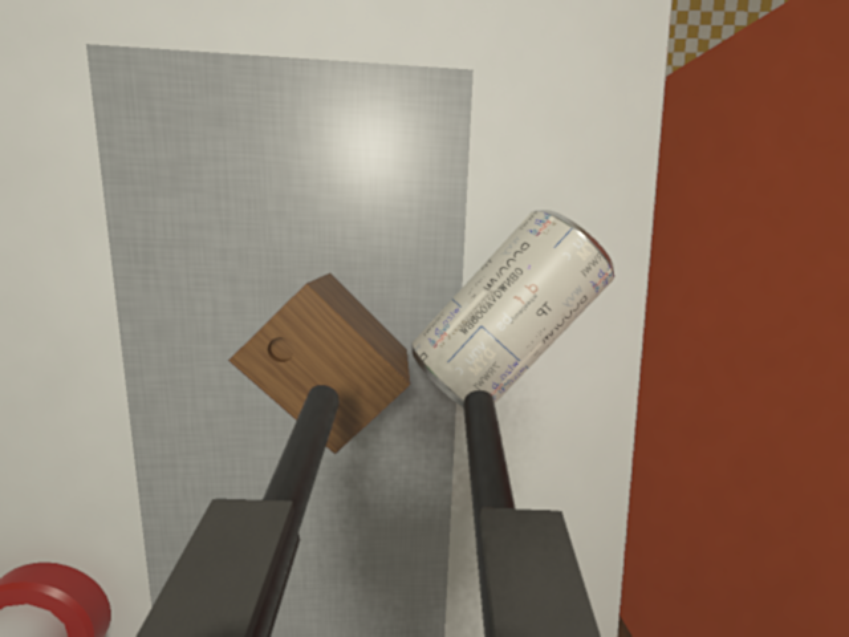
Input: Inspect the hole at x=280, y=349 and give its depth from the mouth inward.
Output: around 0.6 cm
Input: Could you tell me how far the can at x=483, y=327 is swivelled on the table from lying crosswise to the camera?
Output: around 48°
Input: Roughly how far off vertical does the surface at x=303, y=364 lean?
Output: around 90°
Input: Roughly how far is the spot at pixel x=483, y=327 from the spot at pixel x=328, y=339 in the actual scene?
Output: around 8.6 cm
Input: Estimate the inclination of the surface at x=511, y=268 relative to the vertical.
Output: around 41°
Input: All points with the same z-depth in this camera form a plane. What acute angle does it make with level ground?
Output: around 12°
